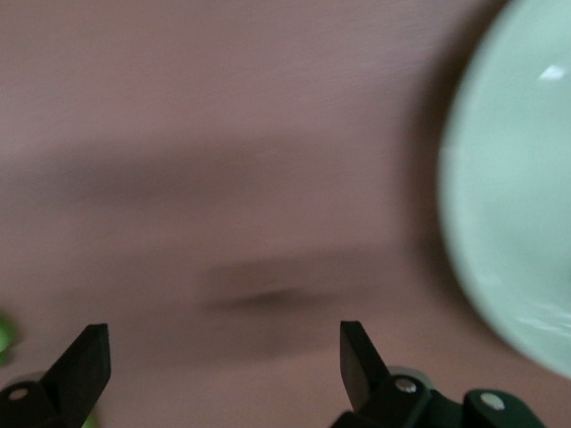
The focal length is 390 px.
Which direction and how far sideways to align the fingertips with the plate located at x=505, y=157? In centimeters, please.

12.3 right

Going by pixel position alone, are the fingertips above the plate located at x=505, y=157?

no

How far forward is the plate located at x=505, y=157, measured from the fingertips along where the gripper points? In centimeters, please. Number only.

1.4

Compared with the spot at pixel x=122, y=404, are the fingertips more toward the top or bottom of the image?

top

